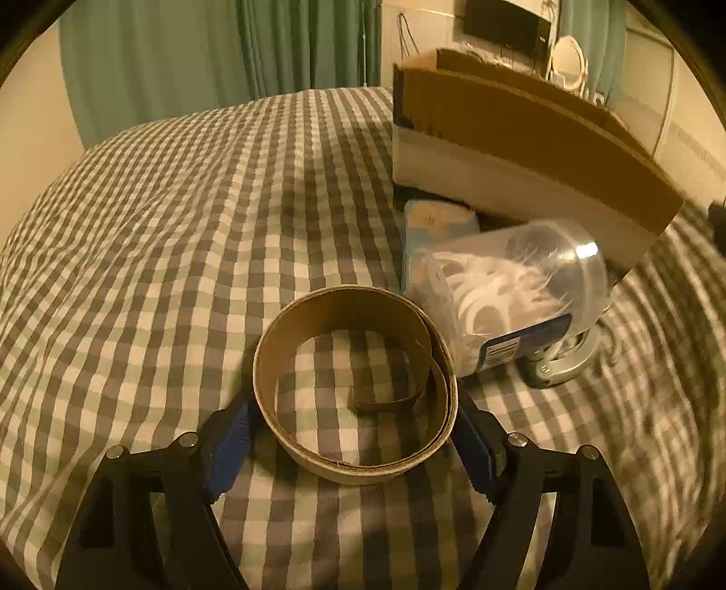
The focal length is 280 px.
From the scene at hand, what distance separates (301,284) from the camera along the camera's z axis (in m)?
0.161

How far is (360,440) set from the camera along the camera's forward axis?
113 mm

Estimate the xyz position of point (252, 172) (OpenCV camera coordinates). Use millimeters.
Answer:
(-93, -127, 224)

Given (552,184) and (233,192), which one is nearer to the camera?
(552,184)

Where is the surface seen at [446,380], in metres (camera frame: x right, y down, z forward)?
(0.037, 0.028, 0.103)

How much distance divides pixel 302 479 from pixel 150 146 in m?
0.446

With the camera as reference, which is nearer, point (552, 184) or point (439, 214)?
point (552, 184)

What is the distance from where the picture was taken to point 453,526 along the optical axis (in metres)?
0.086

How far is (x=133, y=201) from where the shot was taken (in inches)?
8.44

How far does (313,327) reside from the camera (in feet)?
0.451

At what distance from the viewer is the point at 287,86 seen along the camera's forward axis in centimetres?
145.5

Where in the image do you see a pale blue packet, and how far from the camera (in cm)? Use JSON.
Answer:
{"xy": [436, 223], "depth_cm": 17.2}

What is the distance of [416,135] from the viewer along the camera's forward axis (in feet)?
0.467

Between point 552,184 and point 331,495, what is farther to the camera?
point 552,184

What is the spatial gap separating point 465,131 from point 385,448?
0.564 ft

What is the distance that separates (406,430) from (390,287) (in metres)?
0.084

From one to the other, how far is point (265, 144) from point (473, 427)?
1.040 feet

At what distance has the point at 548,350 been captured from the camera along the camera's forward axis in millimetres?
130

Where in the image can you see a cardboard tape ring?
(354, 309)
